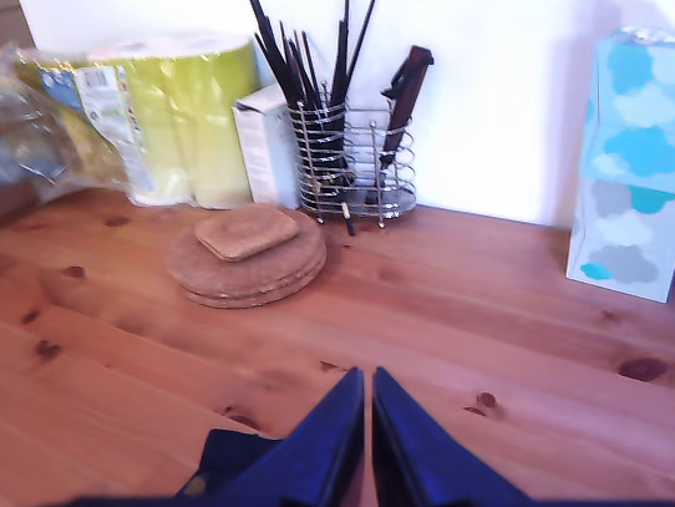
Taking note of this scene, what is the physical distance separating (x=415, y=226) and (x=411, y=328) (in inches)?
8.21

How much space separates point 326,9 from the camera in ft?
2.261

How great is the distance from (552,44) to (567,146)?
114 millimetres

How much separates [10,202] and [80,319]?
1.238 ft

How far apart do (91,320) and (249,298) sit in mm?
175

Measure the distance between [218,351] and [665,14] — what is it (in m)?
0.489

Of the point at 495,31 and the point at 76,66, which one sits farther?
the point at 76,66

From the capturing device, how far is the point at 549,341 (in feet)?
1.698

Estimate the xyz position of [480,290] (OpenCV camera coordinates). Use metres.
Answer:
(0.152, 0.040, 0.596)

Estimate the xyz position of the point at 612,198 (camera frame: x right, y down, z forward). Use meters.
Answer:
(0.258, -0.052, 0.525)

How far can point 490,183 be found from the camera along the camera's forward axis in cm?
70.9

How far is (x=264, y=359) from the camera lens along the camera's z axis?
1.771ft

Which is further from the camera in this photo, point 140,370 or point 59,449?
point 140,370

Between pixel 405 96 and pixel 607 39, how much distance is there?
0.826 ft

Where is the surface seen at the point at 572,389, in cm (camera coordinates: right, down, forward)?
(19.7, 11.4, 46.5)

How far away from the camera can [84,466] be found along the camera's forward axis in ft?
1.486

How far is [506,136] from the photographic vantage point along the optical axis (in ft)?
2.185

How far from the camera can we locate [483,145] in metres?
0.685

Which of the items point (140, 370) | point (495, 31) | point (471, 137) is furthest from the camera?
point (471, 137)

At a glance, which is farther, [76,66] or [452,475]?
[76,66]

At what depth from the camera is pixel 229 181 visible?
0.808m

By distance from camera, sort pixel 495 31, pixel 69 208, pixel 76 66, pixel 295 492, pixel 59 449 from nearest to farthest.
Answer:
pixel 295 492
pixel 59 449
pixel 495 31
pixel 76 66
pixel 69 208

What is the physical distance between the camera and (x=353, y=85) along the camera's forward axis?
0.727 m
